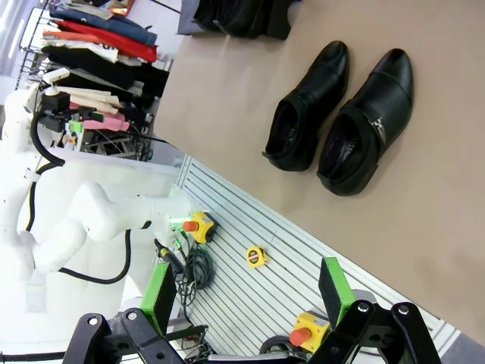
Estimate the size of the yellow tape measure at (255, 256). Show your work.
Actual size ≈ 5.8 cm
Opposite edges: (252, 247), (260, 266)
Size in pixels = √((260 − 252)² + (266 − 247)²) = 21 px
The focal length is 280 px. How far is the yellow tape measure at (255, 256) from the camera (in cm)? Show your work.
Depth = focal length × actual size ÷ size in pixels = 280 × 5.8 ÷ 21 = 77.3 cm
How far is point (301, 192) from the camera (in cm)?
53.6
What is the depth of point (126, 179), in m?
1.916
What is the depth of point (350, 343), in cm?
7.3
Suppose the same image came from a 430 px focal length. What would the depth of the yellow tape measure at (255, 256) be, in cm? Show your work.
Depth = focal length × actual size ÷ size in pixels = 430 × 5.8 ÷ 21 = 118.8 cm
